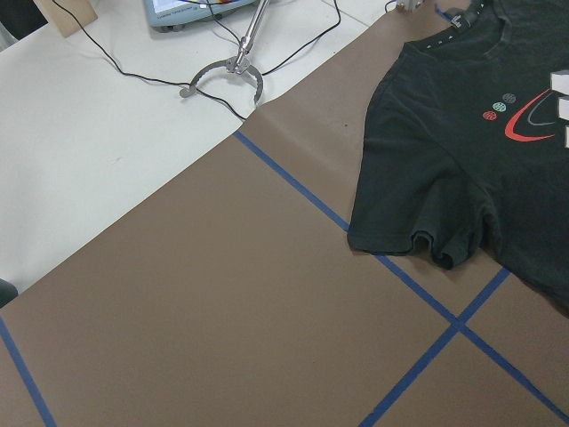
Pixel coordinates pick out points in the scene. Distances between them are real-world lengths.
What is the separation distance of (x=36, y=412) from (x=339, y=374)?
34.4 centimetres

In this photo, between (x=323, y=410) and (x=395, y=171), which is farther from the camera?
(x=395, y=171)

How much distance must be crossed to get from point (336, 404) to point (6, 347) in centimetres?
40.5

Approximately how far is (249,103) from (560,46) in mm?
518

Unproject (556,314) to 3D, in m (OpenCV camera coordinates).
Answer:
(0.296, 0.108, 0.450)

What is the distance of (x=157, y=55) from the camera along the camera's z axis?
88.8 cm

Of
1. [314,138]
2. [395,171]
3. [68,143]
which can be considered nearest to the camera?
[395,171]

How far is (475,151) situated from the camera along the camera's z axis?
0.556 metres

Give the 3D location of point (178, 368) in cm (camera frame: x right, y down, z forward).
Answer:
(-12.1, 17.4, 47.0)

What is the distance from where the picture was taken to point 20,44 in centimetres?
96.1

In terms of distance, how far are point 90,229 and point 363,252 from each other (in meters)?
0.463

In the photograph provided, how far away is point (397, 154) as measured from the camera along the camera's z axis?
568 mm

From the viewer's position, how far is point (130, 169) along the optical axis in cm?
74.6

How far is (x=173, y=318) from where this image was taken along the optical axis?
0.499 metres

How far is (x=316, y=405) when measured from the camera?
0.435m

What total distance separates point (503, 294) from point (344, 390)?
210 mm

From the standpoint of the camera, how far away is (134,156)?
760 millimetres

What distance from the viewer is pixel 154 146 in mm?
767

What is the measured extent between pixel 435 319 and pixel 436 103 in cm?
31.6

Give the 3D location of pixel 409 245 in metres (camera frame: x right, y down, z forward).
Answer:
(0.151, 0.035, 0.502)

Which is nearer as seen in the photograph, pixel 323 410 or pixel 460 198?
pixel 323 410

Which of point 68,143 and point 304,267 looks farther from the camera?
point 68,143

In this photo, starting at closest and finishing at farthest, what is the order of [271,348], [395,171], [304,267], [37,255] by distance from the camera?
[271,348] → [304,267] → [395,171] → [37,255]
